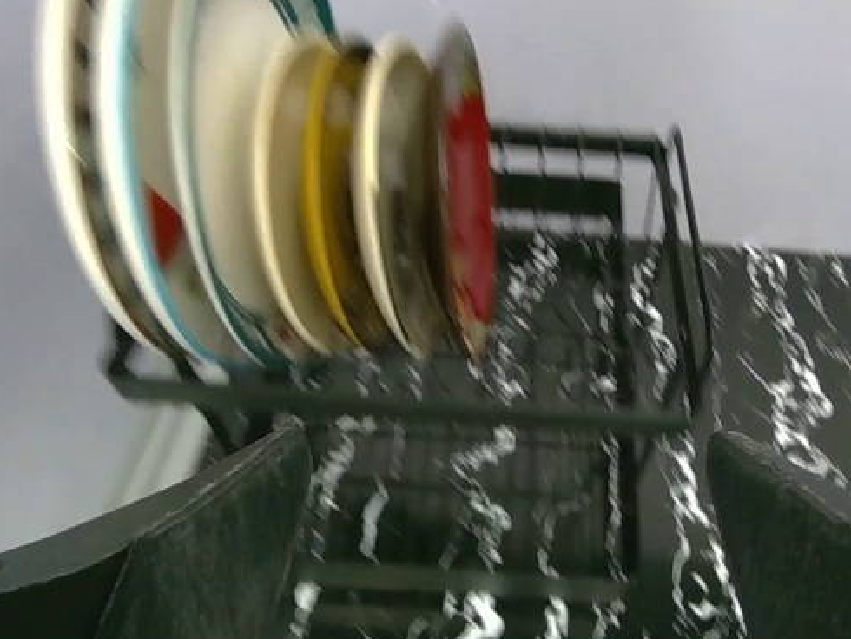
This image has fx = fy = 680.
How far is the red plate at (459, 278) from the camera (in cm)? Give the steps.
Real size ≈ 15.1 cm
Opposite edges: (463, 348), (466, 30)
Size in pixels = √((466 − 463)² + (348 − 30)²) = 318 px
Depth = focal length × real size ÷ size in pixels = 680 × 15.1 ÷ 318 = 32.3 cm
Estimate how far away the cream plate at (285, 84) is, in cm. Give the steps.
Real size ≈ 12.6 cm
Opposite edges: (288, 45), (306, 341)
Size in pixels = √((306 − 288)² + (341 − 45)²) = 297 px
Depth = focal length × real size ÷ size in pixels = 680 × 12.6 ÷ 297 = 28.8 cm
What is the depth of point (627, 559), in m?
0.51
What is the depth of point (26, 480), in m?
0.45
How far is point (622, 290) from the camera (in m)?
0.68
